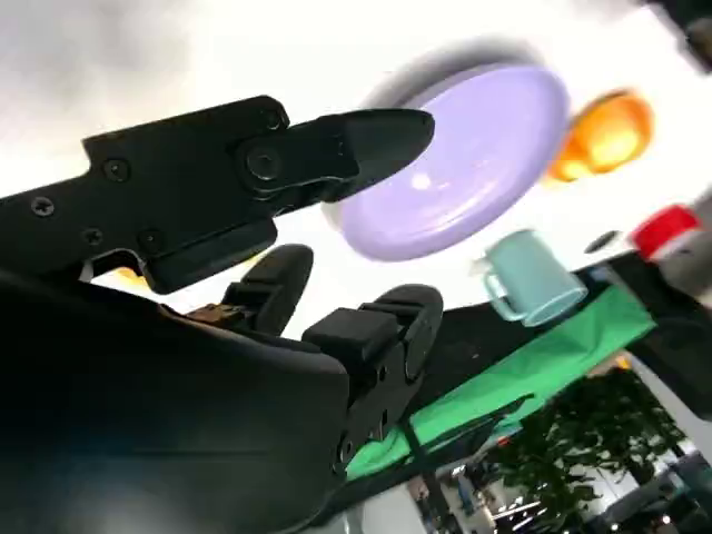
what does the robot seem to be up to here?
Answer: reaching toward tableware on a table
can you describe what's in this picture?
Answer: a black gripper hangs over a bright white surface with a light purple plate, a pale teal mug and a blurry orange object, with something green and some leafy plants further off.
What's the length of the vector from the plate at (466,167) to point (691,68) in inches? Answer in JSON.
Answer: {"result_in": 9.2}
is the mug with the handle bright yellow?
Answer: no, the mug is a pale teal color.
